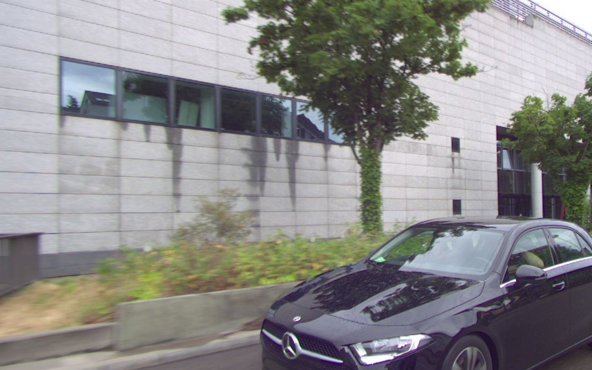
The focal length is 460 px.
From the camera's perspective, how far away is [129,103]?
49.0 feet

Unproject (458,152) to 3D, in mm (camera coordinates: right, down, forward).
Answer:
(8188, -1559, 22527)

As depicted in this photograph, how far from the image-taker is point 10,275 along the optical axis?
770 centimetres

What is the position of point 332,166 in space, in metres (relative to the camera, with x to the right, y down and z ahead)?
(1.46, -0.69, 18.00)

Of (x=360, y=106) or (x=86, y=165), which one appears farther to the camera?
(x=86, y=165)

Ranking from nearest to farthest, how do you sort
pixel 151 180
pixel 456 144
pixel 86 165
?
pixel 86 165, pixel 151 180, pixel 456 144

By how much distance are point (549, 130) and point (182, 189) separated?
14.7 meters

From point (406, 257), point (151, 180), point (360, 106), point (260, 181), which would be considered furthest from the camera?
point (260, 181)

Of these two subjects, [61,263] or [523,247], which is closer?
[523,247]

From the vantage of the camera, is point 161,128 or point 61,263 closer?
point 61,263

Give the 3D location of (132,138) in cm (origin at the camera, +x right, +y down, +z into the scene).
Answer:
(-469, -129, 1401)

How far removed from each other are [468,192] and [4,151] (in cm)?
1927

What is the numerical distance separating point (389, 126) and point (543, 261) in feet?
27.9

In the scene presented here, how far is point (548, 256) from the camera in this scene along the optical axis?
404 centimetres

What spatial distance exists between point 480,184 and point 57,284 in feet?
67.1

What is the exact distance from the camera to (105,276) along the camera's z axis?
225 inches

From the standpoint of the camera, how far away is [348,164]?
1847cm

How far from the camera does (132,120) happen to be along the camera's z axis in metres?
14.0

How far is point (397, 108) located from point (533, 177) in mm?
20676

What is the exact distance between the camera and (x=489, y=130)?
2422cm

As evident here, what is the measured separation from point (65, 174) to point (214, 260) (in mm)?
8653

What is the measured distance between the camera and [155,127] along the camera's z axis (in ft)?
47.2

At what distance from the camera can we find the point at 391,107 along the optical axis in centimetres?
1250
